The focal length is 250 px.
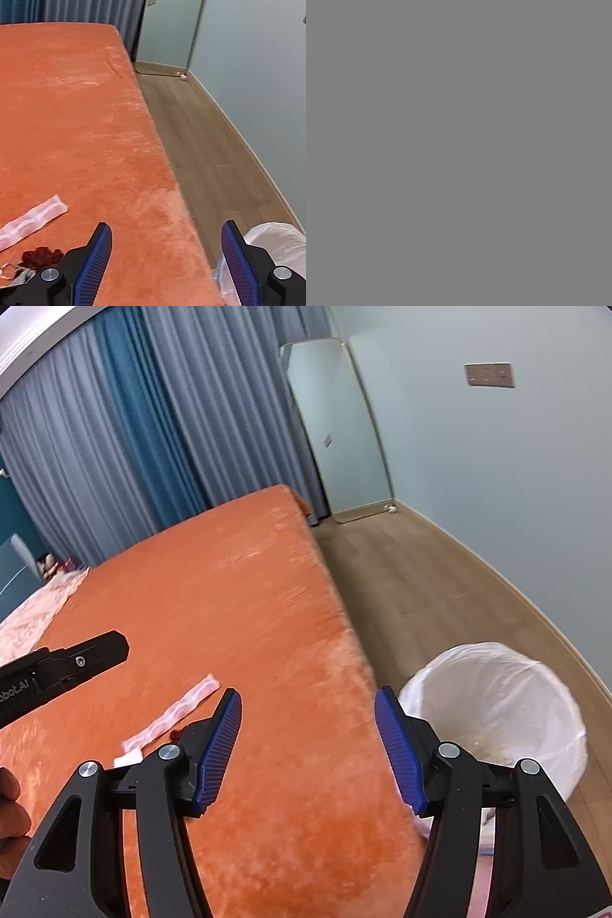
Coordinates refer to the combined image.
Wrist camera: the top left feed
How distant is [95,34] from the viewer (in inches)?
45.88

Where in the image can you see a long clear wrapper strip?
(12, 229)

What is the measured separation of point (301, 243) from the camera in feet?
1.38

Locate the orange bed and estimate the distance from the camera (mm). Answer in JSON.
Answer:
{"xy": [4, 121], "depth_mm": 542}

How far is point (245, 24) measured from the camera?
1.37m

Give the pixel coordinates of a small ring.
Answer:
(5, 269)

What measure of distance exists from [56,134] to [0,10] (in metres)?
1.64

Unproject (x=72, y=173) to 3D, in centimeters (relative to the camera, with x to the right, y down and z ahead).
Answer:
(-15.9, 4.0, 47.1)

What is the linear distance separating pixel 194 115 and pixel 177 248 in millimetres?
1400

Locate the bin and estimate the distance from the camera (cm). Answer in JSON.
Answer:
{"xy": [284, 245], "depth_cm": 44.4}

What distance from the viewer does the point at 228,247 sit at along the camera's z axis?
10.6 cm

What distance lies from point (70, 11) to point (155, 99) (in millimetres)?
981

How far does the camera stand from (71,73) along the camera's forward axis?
0.79 metres

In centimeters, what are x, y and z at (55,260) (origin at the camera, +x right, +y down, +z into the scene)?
(-14.2, 15.2, 31.1)

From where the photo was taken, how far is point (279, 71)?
1160mm

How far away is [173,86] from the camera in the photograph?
2.00 m

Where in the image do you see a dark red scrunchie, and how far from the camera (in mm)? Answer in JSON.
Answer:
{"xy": [40, 257], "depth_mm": 312}

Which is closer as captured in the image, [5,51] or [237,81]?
[5,51]

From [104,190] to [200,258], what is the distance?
21.5 cm

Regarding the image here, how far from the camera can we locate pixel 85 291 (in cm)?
8.2

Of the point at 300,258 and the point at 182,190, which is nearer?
the point at 300,258

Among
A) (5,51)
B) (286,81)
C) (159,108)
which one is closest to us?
(5,51)
